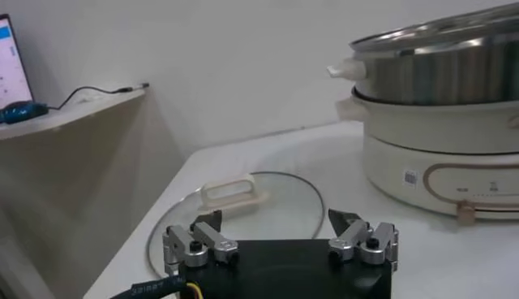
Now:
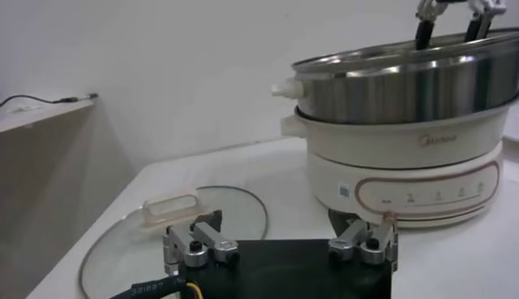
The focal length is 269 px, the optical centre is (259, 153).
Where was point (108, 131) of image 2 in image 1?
[159, 119]
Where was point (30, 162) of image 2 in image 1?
[93, 149]
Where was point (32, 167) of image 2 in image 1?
[95, 154]
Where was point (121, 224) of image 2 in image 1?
[180, 206]
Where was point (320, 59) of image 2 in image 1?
[382, 36]
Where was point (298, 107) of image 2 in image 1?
[355, 89]
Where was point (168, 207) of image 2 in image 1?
[223, 192]
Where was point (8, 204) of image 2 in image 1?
[77, 186]
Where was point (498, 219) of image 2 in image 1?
out of view
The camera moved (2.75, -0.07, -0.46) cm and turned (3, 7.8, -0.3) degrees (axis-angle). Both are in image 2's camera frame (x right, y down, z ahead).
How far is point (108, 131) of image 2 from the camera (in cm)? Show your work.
Same point in image 1: (159, 119)
Lens distortion: small
With the camera's turn undone = (159, 119) rotated by (-3, -7.8, 0.3) degrees = (116, 131)
Disparity in x = 116 - 108 = 8 px, too small to triangulate
Depth by eye ≈ 76.0 cm
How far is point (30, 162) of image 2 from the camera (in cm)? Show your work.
Same point in image 1: (93, 149)
Lens distortion: small
With the camera's turn undone = (93, 149) rotated by (-3, -7.8, 0.3) degrees = (37, 162)
Disparity in x = 37 - 30 = 7 px, too small to triangulate
Depth by eye ≈ 77.5 cm
